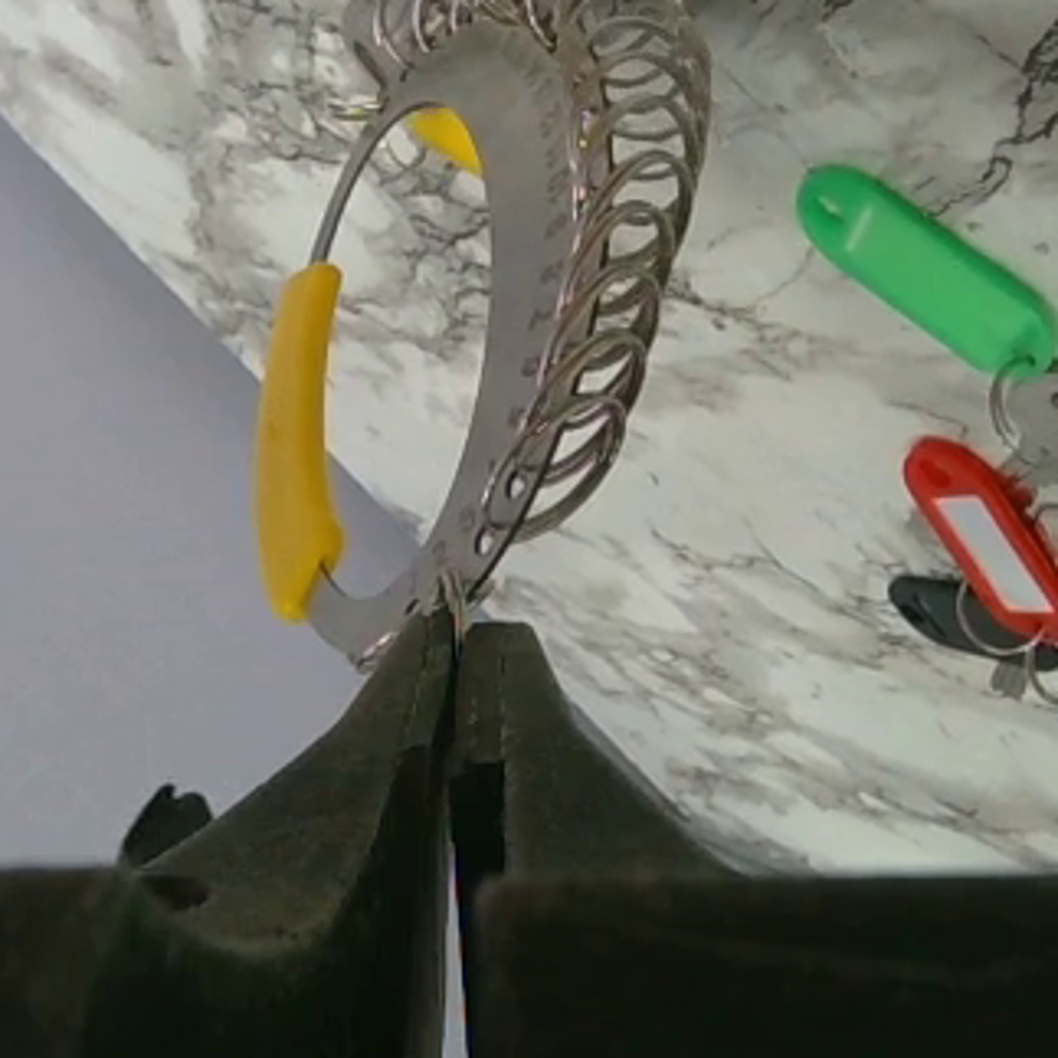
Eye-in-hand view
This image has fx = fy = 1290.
**Counting pixel columns from the left edge, does the green-tagged key at <948, 286> come before the middle column?
1: yes
2: no**
2: no

**Sweeping your gaze up the frame from its lower edge, which would you notice first, the red-tagged key at <967, 499> or the green-tagged key at <948, 286>?
1: the green-tagged key
2: the red-tagged key**
2: the red-tagged key

**With pixel rows counted downward from the top edge, which has the smaller row number, the red-tagged key at <967, 499> or the green-tagged key at <948, 286>?
1: the green-tagged key
2: the red-tagged key**
1: the green-tagged key

